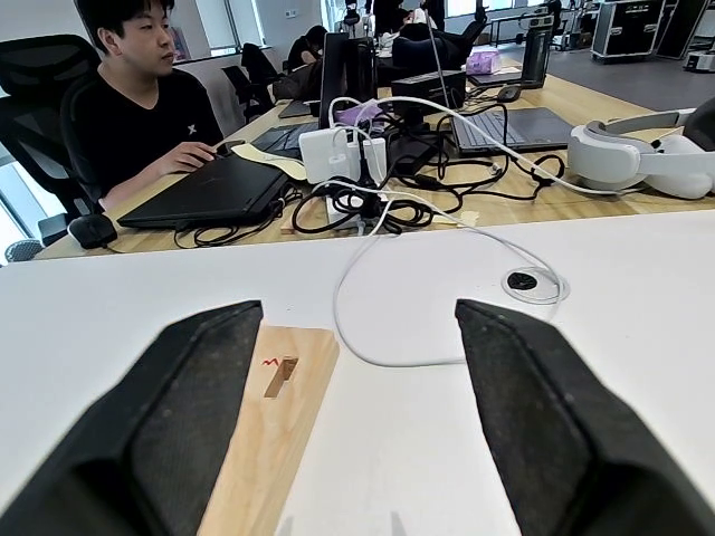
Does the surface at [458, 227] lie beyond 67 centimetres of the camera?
No
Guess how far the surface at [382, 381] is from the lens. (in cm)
The range from the camera to the surface at [382, 381] is 26.5 centimetres.
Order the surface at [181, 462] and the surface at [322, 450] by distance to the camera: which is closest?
Comparing how far the surface at [181, 462] and the surface at [322, 450] are from the camera, the nearer is the surface at [181, 462].
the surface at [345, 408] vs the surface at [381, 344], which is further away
Comparing how far the surface at [345, 408] and the surface at [381, 344] are from the camera, the farther is the surface at [381, 344].
